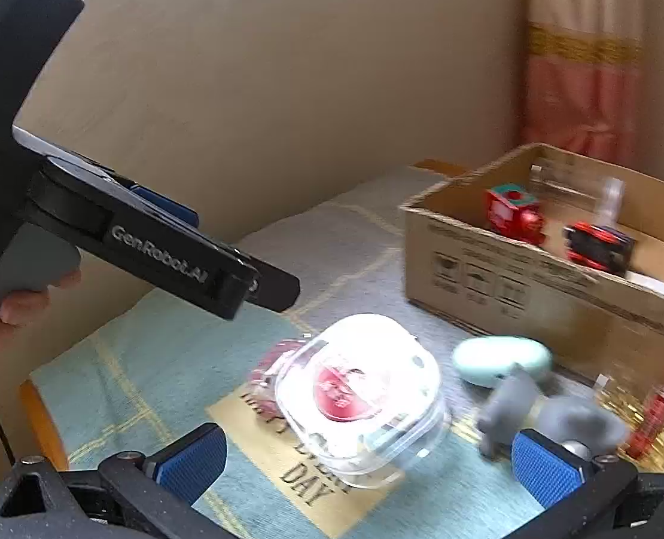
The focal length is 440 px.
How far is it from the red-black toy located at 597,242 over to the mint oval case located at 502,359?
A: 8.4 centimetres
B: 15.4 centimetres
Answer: B
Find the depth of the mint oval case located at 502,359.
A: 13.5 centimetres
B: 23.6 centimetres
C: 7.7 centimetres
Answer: B
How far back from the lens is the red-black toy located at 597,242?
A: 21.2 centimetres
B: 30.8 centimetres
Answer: B
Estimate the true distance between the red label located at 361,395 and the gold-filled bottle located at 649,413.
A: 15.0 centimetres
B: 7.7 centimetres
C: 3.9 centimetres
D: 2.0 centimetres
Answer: A
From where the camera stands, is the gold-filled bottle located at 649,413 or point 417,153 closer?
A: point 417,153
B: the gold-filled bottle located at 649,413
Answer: B
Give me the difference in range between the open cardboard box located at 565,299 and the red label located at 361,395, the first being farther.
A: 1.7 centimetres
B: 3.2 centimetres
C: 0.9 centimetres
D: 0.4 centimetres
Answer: B
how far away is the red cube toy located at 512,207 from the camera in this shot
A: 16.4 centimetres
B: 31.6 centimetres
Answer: B
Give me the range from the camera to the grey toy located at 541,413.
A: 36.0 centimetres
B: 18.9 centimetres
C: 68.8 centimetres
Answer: B
